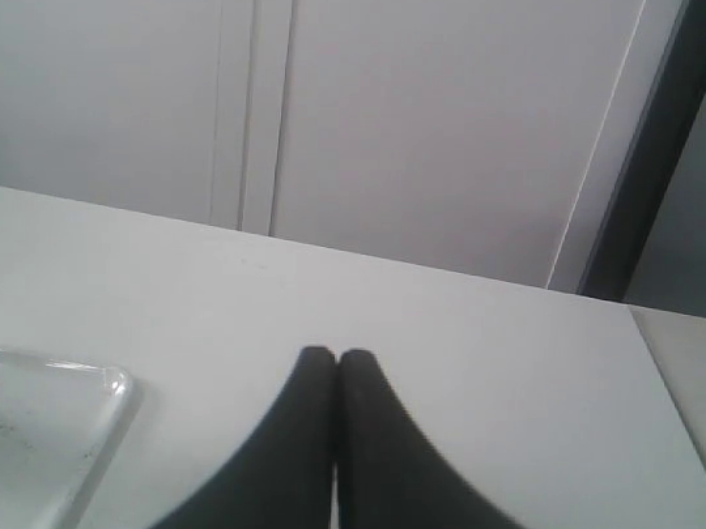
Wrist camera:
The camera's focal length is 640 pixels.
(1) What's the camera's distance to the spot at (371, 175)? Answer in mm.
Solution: 996 mm.
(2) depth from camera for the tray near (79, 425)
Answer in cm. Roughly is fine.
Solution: 49 cm.
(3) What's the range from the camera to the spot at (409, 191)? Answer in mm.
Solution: 1000 mm.
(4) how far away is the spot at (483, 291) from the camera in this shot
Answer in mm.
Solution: 734 mm.
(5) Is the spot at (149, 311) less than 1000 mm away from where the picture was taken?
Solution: Yes.
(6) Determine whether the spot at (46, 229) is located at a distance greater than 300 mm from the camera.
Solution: Yes.
